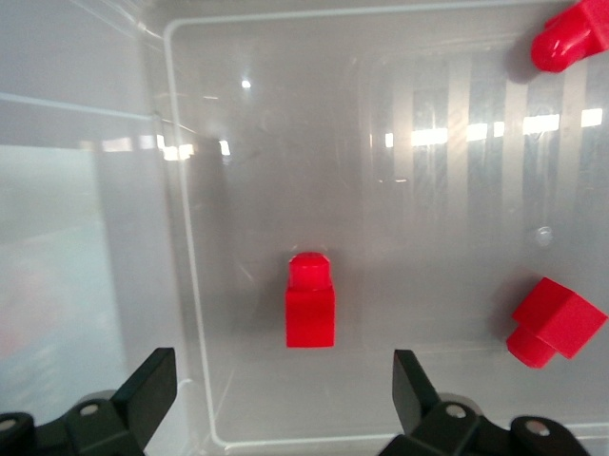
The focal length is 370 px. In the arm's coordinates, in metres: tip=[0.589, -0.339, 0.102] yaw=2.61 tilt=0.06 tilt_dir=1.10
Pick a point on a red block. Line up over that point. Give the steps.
Red block: at (559, 322)
Going straight down, the gripper lands at: (290, 319)
Gap right in the image ≈ 0.171 m
Gap up in the image ≈ -0.009 m
Image right, in the arm's axes = (cos(yaw), sin(yaw)) = (cos(2.61), sin(2.61)) = (-0.862, 0.507)
Image up, in the arm's axes = (-sin(yaw), cos(yaw)) = (-0.507, -0.862)
Move = gap right * image right + gap up * image up = 0.171 * (-0.862, 0.507) + (-0.009) * (-0.507, -0.862) = (-0.143, 0.094) m
New position = tip + move = (0.589, -0.339) + (-0.143, 0.094) = (0.446, -0.245) m
Distance to move = sqrt((-0.143)^2 + 0.094^2) = 0.171 m
Lined up before the move (within 0.02 m)? 0.171 >= 0.02, so no
